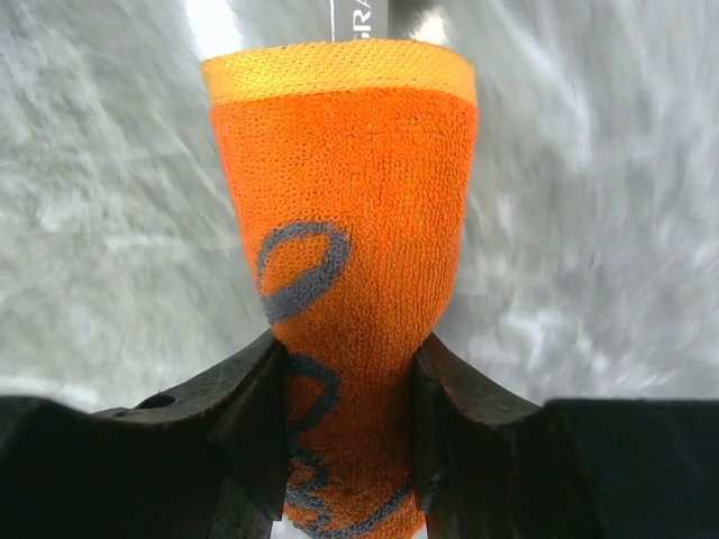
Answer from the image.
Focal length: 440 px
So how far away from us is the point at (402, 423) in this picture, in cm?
In camera coordinates, the point at (402, 423) has a depth of 11.2 centimetres.
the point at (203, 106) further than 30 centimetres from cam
nope
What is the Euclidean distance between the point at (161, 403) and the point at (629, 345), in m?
Between the point at (161, 403) and the point at (629, 345), the distance is 0.157 metres.
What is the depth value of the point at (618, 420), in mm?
From the lens, the point at (618, 420) is about 33 millimetres away.
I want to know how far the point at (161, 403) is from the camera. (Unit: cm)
The point at (161, 403) appears at a camera distance of 7.5 centimetres.
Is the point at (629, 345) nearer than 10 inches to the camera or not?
yep
